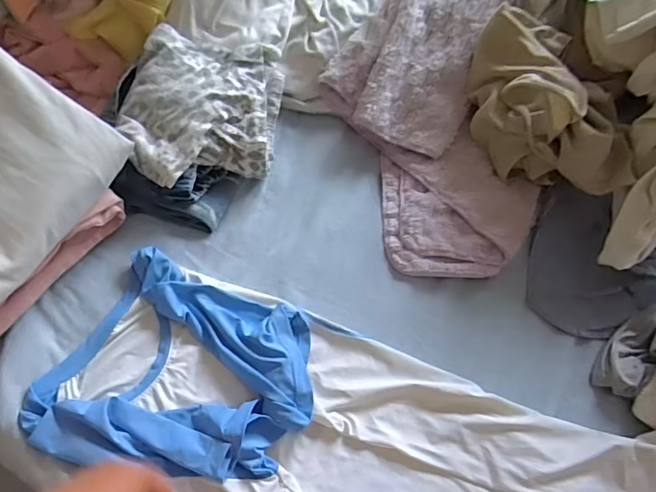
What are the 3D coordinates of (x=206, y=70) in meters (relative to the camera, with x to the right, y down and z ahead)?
(-0.148, -0.205, 0.624)

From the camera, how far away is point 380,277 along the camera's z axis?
0.61 metres

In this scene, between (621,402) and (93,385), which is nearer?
(93,385)

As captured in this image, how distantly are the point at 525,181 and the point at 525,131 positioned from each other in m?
0.07

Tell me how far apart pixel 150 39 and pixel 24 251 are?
0.29 m

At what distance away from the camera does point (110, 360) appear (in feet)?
1.67

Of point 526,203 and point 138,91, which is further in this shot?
point 526,203

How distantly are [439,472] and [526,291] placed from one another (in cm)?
24.7

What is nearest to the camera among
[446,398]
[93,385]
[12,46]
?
[93,385]

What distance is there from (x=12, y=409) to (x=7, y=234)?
17.1cm

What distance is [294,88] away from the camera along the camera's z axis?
27.20 inches

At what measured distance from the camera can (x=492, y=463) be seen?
522mm

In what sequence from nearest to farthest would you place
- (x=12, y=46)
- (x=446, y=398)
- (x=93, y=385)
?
(x=93, y=385)
(x=446, y=398)
(x=12, y=46)

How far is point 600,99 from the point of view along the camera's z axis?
0.63 m

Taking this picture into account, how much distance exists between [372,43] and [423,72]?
0.08m

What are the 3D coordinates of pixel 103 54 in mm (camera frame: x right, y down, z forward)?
(-280, -233, 639)

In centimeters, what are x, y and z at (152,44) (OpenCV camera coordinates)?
(-20.5, -22.7, 60.1)

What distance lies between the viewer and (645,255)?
1.981ft

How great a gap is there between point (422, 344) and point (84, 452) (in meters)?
0.39

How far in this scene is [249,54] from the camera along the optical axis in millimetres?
650

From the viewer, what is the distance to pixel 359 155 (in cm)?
69.0

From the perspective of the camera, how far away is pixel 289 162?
0.67 m

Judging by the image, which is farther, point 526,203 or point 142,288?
point 526,203
